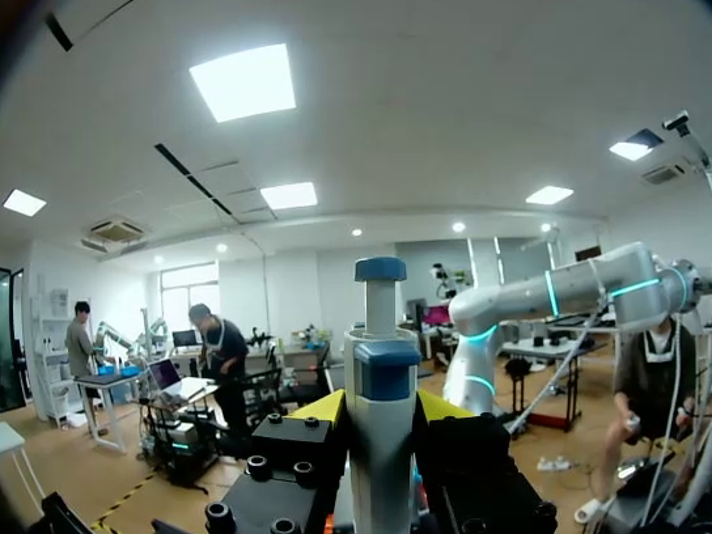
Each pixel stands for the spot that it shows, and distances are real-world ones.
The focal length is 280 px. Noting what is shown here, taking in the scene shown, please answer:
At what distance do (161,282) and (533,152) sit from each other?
7.06 metres

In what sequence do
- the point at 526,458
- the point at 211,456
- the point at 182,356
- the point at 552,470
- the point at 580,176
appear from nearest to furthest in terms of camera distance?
the point at 552,470 < the point at 526,458 < the point at 211,456 < the point at 580,176 < the point at 182,356

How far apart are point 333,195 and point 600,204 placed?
4898 millimetres

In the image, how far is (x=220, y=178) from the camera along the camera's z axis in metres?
2.46

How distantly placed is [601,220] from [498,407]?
16.754ft

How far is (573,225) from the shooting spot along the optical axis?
14.662ft

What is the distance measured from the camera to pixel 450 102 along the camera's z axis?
1.77 metres

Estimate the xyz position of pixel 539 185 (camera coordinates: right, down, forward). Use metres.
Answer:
(2.515, -1.202, 3.139)

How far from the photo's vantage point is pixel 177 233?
365.1 cm

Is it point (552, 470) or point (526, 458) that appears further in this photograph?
point (526, 458)

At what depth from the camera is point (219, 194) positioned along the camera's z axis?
2.78 meters

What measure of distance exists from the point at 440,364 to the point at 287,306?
3093mm

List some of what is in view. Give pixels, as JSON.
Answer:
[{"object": "pipette", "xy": [381, 473]}]

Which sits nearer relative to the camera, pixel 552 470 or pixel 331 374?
pixel 552 470

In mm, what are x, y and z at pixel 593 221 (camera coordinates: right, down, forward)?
(4922, -1083, 4203)

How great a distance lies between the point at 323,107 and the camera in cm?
179.1

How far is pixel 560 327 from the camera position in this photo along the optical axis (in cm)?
273.4

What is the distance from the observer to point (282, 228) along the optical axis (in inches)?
158.17
